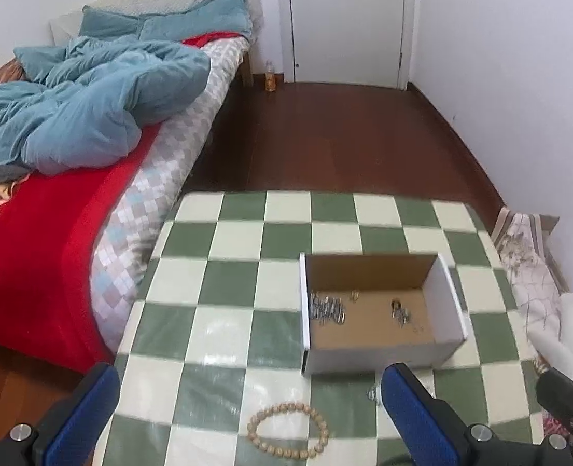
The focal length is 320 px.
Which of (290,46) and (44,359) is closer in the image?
(44,359)

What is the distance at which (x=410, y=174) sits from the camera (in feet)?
4.596

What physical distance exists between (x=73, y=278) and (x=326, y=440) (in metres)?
0.421

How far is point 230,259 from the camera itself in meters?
0.457

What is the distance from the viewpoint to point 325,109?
187.6cm

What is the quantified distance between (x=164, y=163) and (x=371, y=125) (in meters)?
1.401

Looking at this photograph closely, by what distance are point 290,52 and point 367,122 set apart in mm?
849

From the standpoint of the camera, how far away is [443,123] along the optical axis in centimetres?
171.2

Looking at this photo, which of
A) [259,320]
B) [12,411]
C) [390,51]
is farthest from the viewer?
[390,51]

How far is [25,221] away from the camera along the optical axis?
45.6 centimetres

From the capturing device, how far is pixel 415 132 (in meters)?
1.704

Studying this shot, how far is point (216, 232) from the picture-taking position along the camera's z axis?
49.8cm

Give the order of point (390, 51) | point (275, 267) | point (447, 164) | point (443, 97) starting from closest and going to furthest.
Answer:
point (275, 267), point (447, 164), point (443, 97), point (390, 51)

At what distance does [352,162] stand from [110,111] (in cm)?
114.1

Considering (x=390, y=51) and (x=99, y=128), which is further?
(x=390, y=51)

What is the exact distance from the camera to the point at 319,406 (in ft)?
1.022

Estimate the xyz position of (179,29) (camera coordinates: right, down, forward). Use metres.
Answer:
(-0.613, -1.301, 1.622)

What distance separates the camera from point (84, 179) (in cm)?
53.4

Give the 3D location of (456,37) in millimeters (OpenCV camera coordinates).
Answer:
(975, -1113, 1347)

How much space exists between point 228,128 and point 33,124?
121.0 cm

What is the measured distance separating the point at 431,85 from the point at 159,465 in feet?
7.526

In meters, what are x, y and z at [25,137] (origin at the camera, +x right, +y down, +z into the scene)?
(-0.621, -0.261, 0.558)

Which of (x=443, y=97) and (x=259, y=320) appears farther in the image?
(x=443, y=97)
